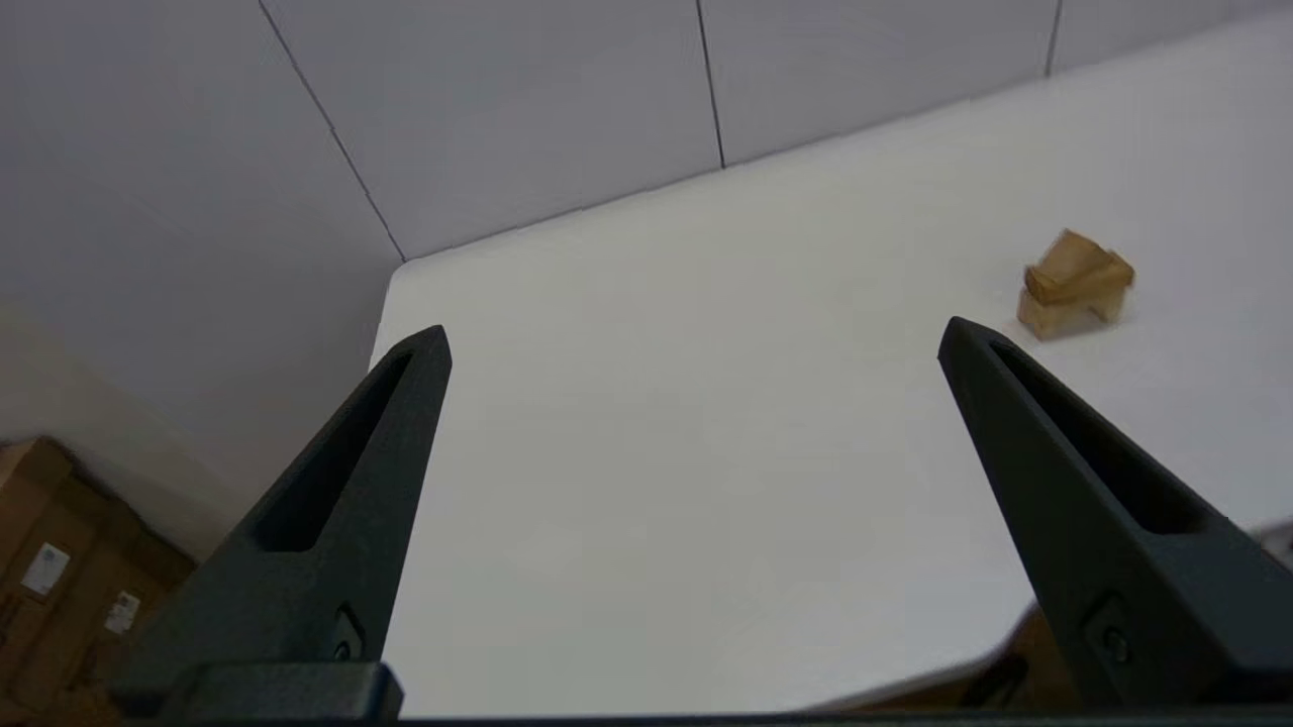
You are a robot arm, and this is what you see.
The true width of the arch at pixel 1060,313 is 7.7 centimetres.
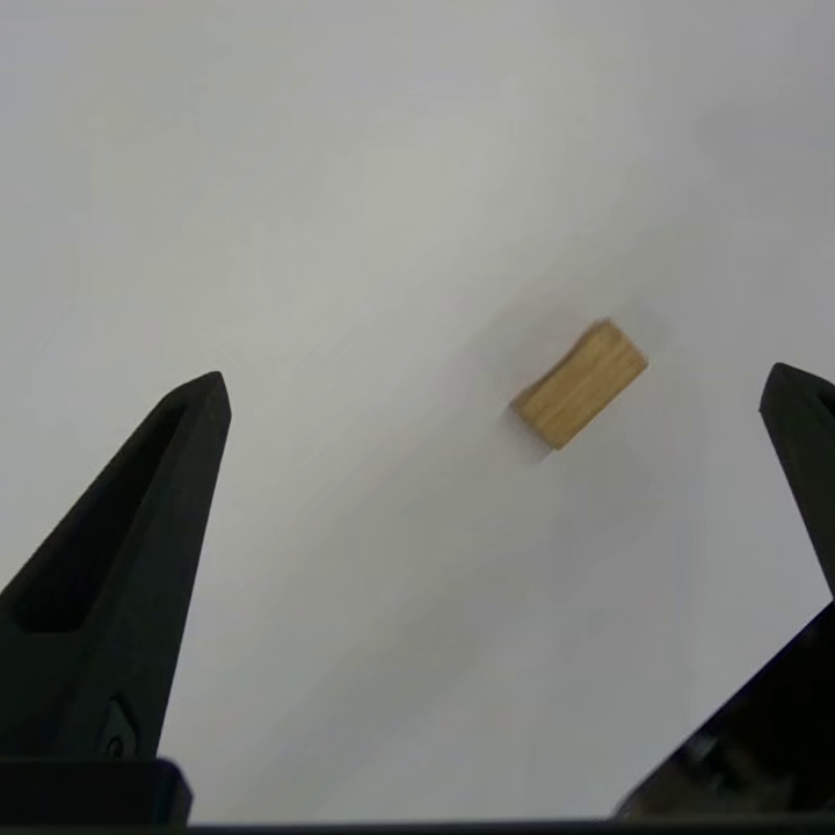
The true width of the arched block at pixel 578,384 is 3.0 centimetres.
